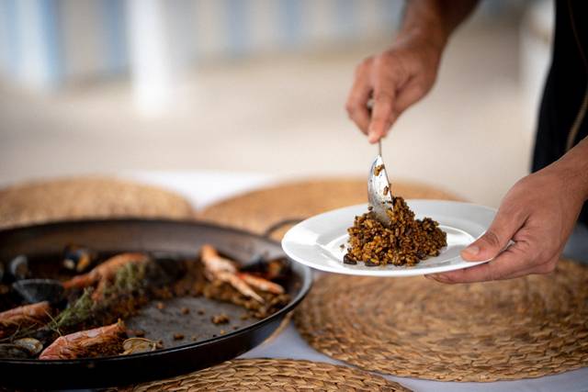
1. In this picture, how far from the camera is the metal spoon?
I'd estimate 1.21 meters.
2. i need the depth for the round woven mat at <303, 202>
1.77 meters, roughly.
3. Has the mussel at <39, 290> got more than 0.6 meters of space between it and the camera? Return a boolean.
True
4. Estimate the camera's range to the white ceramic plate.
Depth: 1.24 meters.
